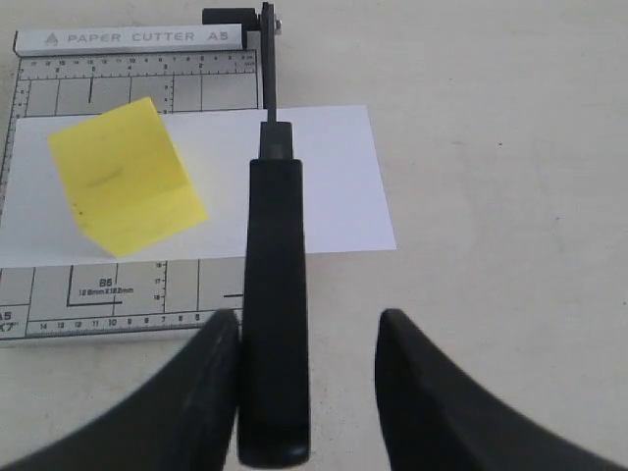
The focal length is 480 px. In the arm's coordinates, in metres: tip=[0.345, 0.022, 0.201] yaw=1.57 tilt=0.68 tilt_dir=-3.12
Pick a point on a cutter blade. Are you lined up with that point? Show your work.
Cutter blade: pixel (275, 294)
Going straight down, the gripper lands at: (309, 343)
Offset right in the picture ≈ -0.009 m
Offset up in the picture ≈ 0.012 m
Picture right, in the arm's axes = (cos(yaw), sin(yaw)) = (cos(1.57), sin(1.57)) = (0.001, 1.000)
Picture up, in the arm's axes = (-sin(yaw), cos(yaw)) = (-1.000, 0.001)
Move = offset right × picture right + offset up × picture up = -0.009 × (0.001, 1.000) + 0.012 × (-1.000, 0.001) = (-0.012, -0.009) m
Goal = tip + move = (0.345, 0.022) + (-0.012, -0.009) = (0.333, 0.013) m
Distance to move = √((-0.012)² + (-0.009)²) = 0.015 m
Lined up (within 0.02 m)? 0.015 < 0.02, so yes
